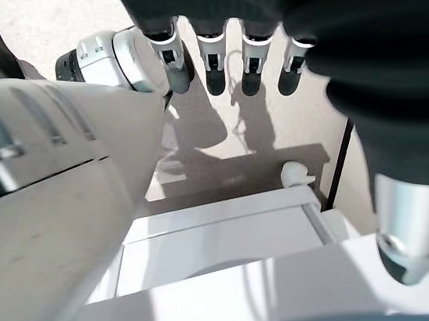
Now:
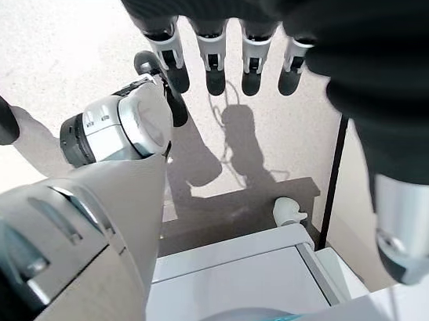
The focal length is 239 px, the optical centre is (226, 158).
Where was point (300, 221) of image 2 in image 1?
[308, 184]
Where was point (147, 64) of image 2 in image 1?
hidden
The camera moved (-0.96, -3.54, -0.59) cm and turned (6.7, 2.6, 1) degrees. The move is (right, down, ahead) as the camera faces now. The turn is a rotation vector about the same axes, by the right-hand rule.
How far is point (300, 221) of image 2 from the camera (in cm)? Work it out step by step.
Same point in image 1: (308, 184)
Lens distortion: small
With the camera's turn undone = (308, 184) rotated by (-6.7, -2.6, -1) degrees = (298, 211)
Parallax in y = 211 - 221 = -10 px
Pixels from centre = 211 - 158 = 53 px
Depth = (focal length * move down - pixels from centre * move ahead) / parallax = (239 * (-3.54) - 53 * (-0.59)) / (-10) = (-846.06 - (-31.27)) / (-10) = -814.79 / (-10) = 81.5 cm
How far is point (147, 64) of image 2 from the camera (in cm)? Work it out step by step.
Same point in image 1: hidden, so can't triangulate
Estimated depth: about 53.1 cm
